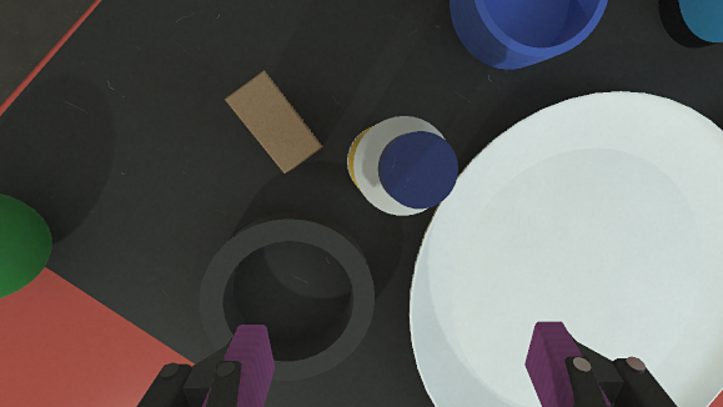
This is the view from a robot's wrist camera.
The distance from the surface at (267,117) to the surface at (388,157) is 67 mm.
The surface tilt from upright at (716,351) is 58°.
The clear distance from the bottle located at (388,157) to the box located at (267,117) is 16 mm.
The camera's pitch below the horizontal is 80°.
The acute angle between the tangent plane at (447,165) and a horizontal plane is 0°.
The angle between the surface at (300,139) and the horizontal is 0°.
